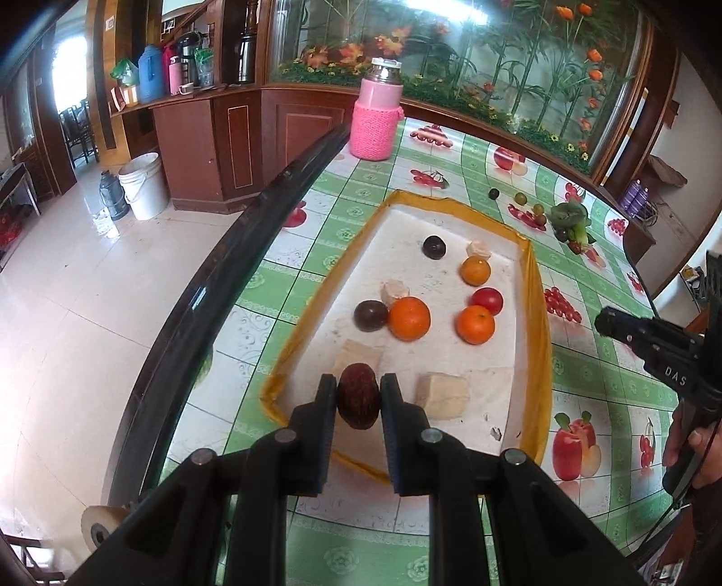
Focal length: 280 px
Taking the yellow-rimmed white tray at pixel (539, 316) as the reference, the pink knitted-sleeve jar at pixel (378, 120) is farther away by 14.2 centimeters.
By my estimate, the dark red-brown fruit at pixel (358, 401) is 11.3 centimeters from the camera.
The distance from the camera to the red tomato at pixel (488, 300) is 24.1 centimeters.
